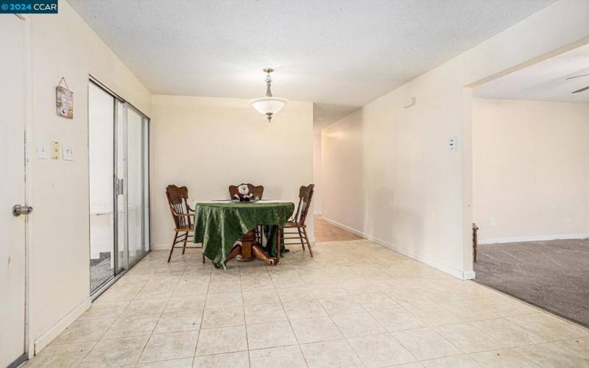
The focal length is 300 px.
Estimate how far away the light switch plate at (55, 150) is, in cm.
210.5
